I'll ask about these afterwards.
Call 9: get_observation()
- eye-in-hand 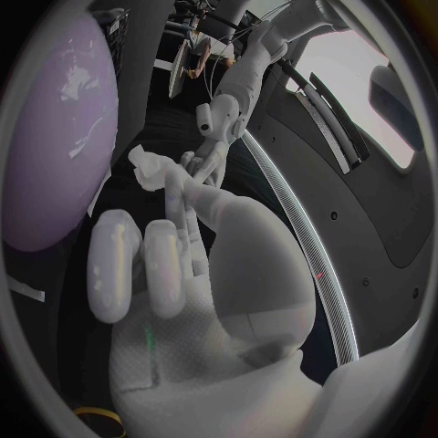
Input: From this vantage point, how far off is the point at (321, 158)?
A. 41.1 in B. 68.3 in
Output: A
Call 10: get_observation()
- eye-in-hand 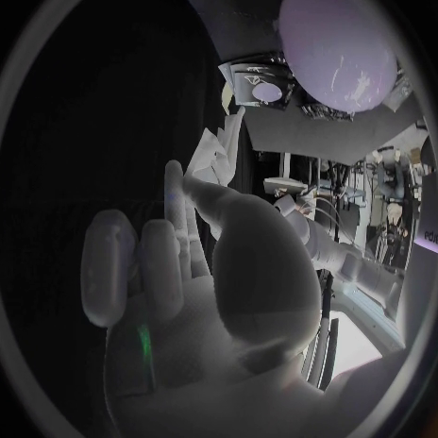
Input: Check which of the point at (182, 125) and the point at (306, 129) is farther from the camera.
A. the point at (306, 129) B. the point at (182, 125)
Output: B
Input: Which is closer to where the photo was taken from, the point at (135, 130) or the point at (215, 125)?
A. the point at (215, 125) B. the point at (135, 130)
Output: B
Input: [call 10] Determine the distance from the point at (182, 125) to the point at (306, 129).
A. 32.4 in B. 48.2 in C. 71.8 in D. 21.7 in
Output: D
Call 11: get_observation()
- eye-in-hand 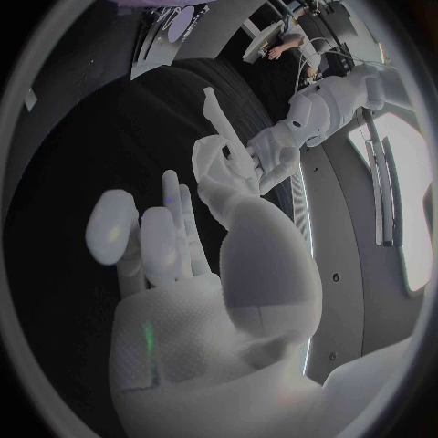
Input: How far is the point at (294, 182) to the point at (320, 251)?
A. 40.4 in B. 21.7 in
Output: A
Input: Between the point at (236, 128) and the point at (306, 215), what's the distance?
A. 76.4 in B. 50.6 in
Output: B
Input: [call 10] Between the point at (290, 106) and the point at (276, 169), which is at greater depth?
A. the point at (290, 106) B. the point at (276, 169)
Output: B
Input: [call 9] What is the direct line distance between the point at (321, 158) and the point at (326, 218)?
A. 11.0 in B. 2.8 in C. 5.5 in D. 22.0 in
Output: D
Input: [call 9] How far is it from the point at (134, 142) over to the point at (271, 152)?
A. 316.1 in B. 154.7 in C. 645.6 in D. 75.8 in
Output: D
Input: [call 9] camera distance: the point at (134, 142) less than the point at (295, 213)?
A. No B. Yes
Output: B
